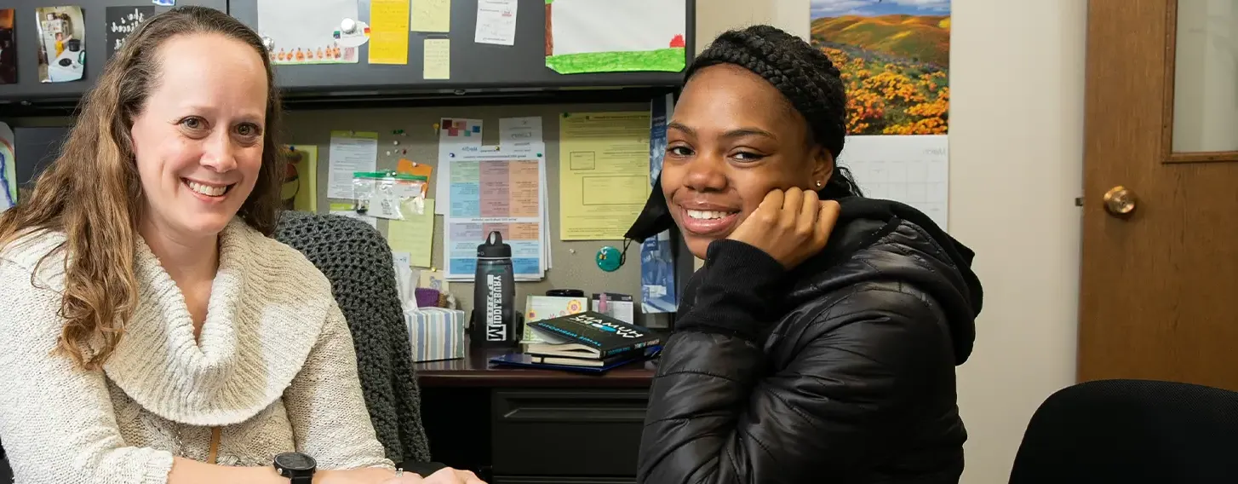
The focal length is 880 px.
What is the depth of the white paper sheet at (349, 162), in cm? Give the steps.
Edge pixels: (350, 131), (350, 199)
True size ≈ 16.8 cm
Size in pixels = 199 − 131 = 68 px
Distance from the camera = focal length × true size / size in pixels = 880 × 16.8 / 68 = 217.4 cm
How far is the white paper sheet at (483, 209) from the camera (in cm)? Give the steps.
Edge pixels: (514, 145), (515, 280)
True size ≈ 33.0 cm
Size in pixels = √((515 − 514)² + (280 − 145)²) = 135 px
Distance from the camera = focal length × true size / size in pixels = 880 × 33.0 / 135 = 215.1 cm
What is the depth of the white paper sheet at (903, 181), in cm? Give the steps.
Edge pixels: (838, 163), (949, 163)
True size ≈ 27.1 cm
Size in pixels = 949 − 838 = 111 px
Distance from the camera = focal length × true size / size in pixels = 880 × 27.1 / 111 = 214.8 cm
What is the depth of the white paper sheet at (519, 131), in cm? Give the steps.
Edge pixels: (499, 134), (542, 134)
True size ≈ 10.7 cm
Size in pixels = 542 − 499 = 43 px
Distance from the camera = focal length × true size / size in pixels = 880 × 10.7 / 43 = 219.0 cm
